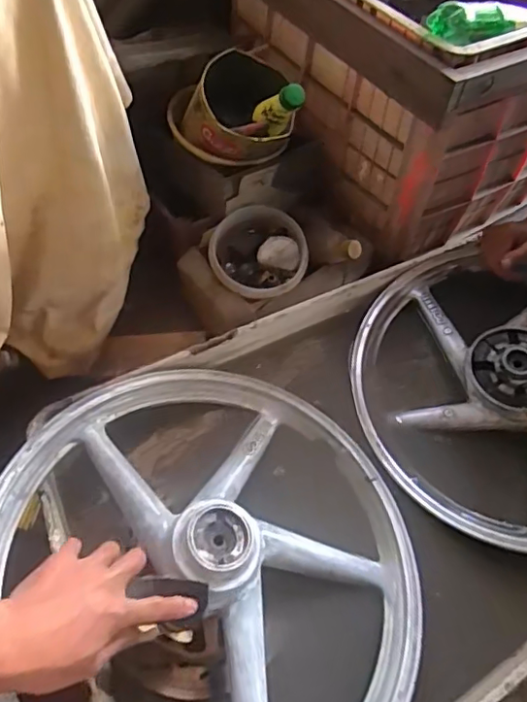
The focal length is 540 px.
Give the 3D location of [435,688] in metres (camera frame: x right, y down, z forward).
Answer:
(0.174, 0.328, 0.600)

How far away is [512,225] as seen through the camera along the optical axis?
794mm

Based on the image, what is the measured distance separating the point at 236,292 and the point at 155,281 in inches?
6.50

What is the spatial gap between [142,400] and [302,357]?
29.5cm

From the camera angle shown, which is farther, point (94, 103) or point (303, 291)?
point (303, 291)

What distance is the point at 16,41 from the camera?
1.780 feet

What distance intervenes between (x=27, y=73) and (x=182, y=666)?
2.078 ft

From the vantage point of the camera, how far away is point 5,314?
0.686 m

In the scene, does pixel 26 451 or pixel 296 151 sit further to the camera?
pixel 296 151

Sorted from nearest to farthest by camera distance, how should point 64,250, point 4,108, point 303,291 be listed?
point 4,108
point 64,250
point 303,291

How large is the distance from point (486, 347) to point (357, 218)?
34.4 centimetres

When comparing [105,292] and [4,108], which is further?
[105,292]

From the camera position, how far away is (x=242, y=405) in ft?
2.462

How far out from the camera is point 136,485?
64.3 cm

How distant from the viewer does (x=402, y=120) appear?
0.743 meters

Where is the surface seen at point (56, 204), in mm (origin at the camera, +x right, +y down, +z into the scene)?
(-262, -190, 689)

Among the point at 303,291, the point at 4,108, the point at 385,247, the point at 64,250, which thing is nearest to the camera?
the point at 4,108

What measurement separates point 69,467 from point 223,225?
393mm

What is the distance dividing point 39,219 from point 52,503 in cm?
34.0

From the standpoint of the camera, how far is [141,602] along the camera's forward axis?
53.0 cm

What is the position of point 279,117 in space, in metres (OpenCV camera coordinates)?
(0.021, -0.325, 0.710)

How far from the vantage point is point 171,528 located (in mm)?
604

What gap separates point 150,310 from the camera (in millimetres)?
912
